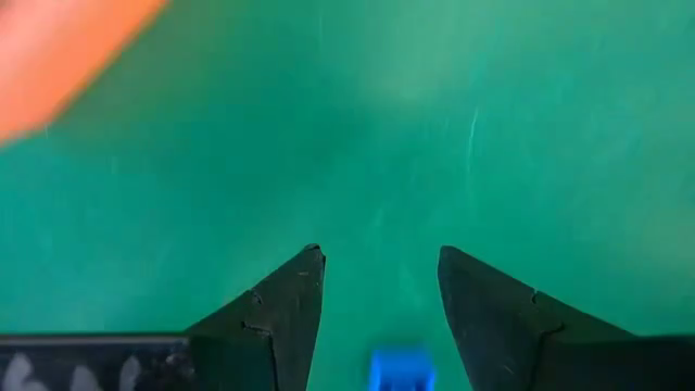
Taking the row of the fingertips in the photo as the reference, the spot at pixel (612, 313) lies below it.
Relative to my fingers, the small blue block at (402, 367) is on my right.
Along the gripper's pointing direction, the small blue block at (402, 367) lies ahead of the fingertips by 7.1 centimetres.
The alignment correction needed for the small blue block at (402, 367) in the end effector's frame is 2.1 centimetres to the right and 11.5 centimetres down.
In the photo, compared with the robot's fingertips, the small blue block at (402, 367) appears lower.
